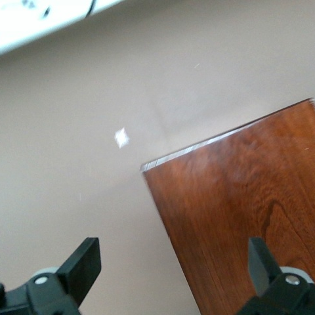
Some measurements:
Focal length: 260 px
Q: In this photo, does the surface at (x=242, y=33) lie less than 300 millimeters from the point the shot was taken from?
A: No
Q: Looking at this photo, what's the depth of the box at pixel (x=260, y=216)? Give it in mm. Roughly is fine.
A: 345
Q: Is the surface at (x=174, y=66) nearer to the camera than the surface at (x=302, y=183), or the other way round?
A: surface at (x=302, y=183)
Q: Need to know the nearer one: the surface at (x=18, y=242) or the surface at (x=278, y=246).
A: surface at (x=278, y=246)
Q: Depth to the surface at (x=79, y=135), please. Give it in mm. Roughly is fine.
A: 592
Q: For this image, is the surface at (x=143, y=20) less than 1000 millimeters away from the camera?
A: Yes
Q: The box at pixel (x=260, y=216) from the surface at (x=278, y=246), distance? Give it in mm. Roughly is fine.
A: 49
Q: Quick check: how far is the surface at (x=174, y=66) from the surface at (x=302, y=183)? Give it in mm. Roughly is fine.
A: 362
